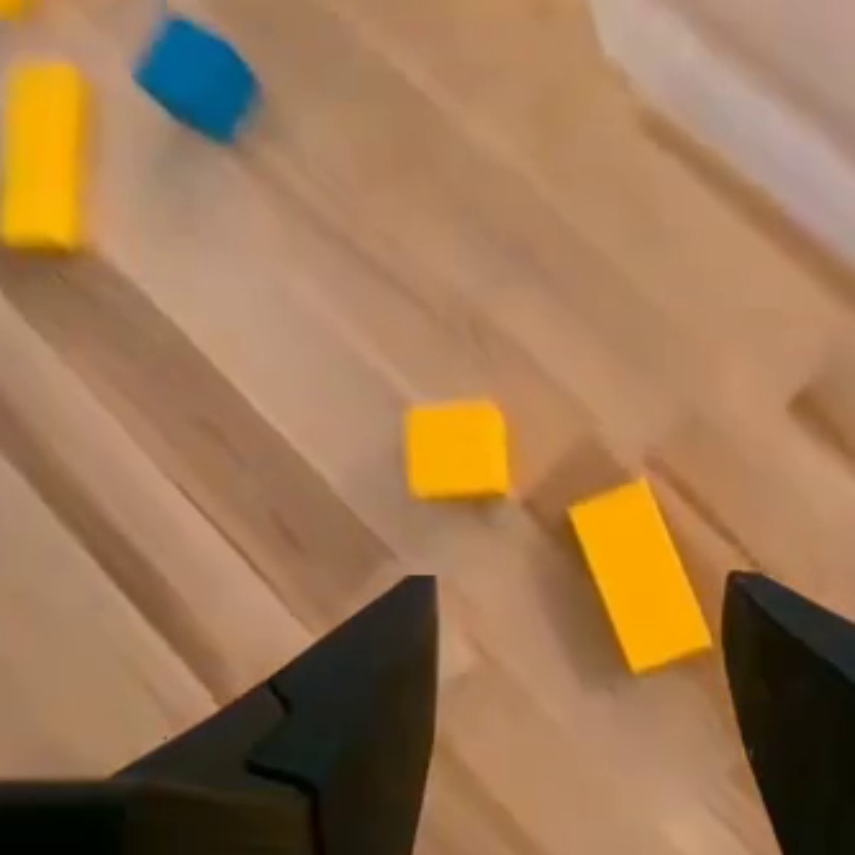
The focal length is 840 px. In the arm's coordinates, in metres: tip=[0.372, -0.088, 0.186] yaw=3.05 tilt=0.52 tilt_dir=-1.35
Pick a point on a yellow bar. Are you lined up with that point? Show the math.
Yellow bar: pixel (643, 576)
Spot straight below the gripper: (634, 588)
Gap right in the picture ≈ 0.003 m
Gap up in the picture ≈ 0.004 m
Picture right, in the arm's axes = (cos(yaw), sin(yaw)) = (cos(3.05), sin(3.05)) = (-0.996, 0.091)
Picture up, in the arm's axes = (-sin(yaw), cos(yaw)) = (-0.091, -0.996)
Move = gap right · picture right + gap up · picture up = 0.003 · (-0.996, 0.091) + 0.004 · (-0.091, -0.996) = (-0.003, -0.004) m
Target = tip + move = (0.372, -0.088) + (-0.003, -0.004) = (0.369, -0.092) m
Length of the move = √((-0.003)² + (-0.004)²) = 0.005 m
Lined up (within 0.02 m)? 0.005 < 0.02, so yes
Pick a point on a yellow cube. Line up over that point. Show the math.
Yellow cube: pixel (455, 448)
Spot straight below the gripper: (634, 588)
Gap right in the picture ≈ -0.059 m
Gap up in the picture ≈ 0.047 m
Picture right, in the arm's axes = (cos(yaw), sin(yaw)) = (cos(3.05), sin(3.05)) = (-0.996, 0.091)
Picture up, in the arm's axes = (-sin(yaw), cos(yaw)) = (-0.091, -0.996)
Move = gap right · picture right + gap up · picture up = -0.059 · (-0.996, 0.091) + 0.047 · (-0.091, -0.996) = (0.054, -0.052) m
Target = tip + move = (0.372, -0.088) + (0.054, -0.052) = (0.426, -0.140) m
Length of the move = √(0.054² + (-0.052)²) = 0.075 m
Lined up to begin with (within 0.02 m)? 0.075 ≥ 0.02, so no
